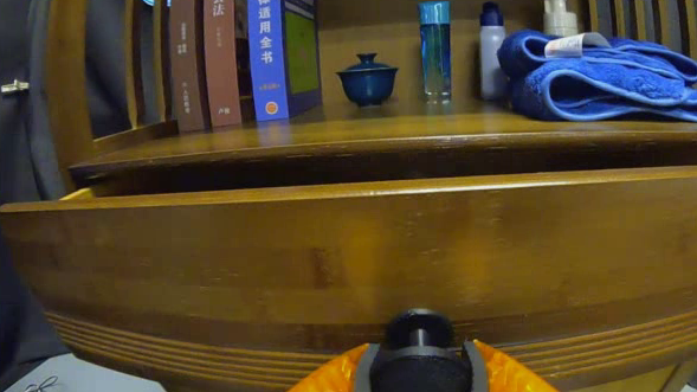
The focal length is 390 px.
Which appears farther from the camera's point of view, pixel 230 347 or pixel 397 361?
pixel 230 347

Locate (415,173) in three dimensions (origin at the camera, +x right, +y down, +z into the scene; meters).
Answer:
(0.035, -0.014, 0.200)

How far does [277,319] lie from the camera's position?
152mm

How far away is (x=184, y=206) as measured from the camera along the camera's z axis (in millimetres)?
142

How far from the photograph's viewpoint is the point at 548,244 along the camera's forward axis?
4.95 inches

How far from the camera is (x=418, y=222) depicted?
0.130 meters

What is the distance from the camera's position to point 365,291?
0.142 m

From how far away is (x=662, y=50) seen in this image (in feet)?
0.676

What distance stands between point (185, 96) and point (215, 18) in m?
0.098

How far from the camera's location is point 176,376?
16.2 centimetres

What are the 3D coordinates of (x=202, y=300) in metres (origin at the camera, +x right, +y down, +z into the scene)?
(-0.065, 0.051, 0.155)

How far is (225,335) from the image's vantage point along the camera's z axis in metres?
0.160

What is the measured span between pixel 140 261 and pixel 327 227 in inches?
3.64

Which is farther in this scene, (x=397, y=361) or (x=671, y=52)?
(x=671, y=52)

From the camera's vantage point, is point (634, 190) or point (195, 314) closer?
point (634, 190)

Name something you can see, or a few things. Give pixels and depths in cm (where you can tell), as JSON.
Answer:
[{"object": "drawer", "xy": [418, 258], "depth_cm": 13.4}, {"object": "little cup", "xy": [368, 79], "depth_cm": 40.7}, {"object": "desk", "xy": [418, 132]}, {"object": "towel", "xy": [613, 77], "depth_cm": 19.8}, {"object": "knob", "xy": [419, 371], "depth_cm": 10.8}]

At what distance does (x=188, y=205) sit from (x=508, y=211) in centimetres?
11.8

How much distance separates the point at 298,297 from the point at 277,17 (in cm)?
33.1
